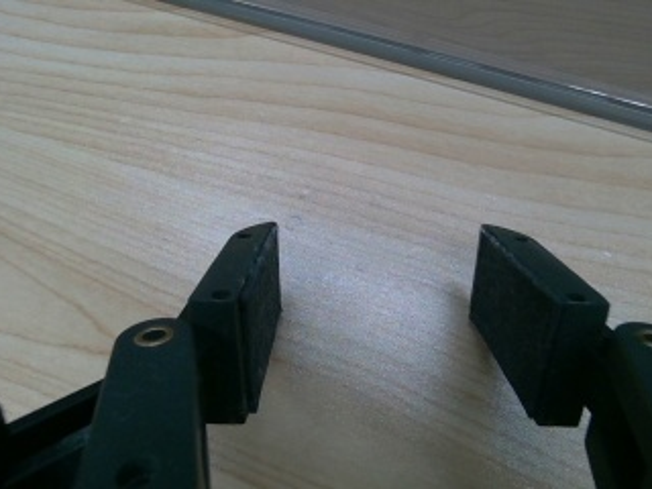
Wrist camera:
depth at point 593,349:
6.6 cm.
sensor-to-point 408,390 distance:
9.8 cm.
camera distance point 437,33 minus point 125,147:
2.1 cm.
point 402,98 camera depth:
14.3 cm.
point 402,98 / point 593,349 distance:
10.1 cm.
lens-to-point 90,49 distance:
15.9 cm.
